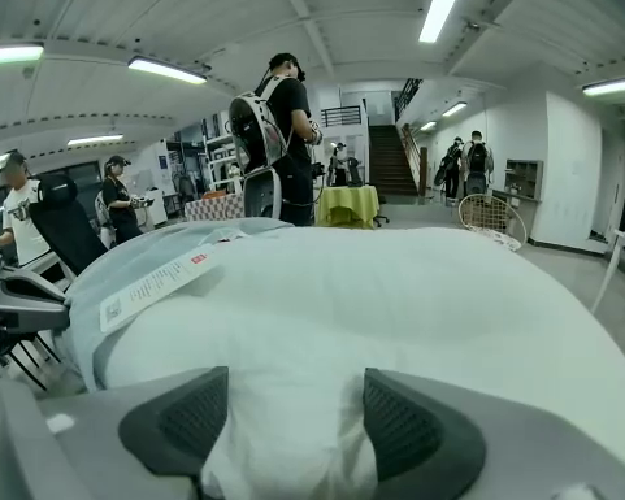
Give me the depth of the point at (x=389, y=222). 3471 mm.
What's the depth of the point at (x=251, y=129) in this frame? 1034 mm.
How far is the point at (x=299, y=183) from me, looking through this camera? 1130 mm.
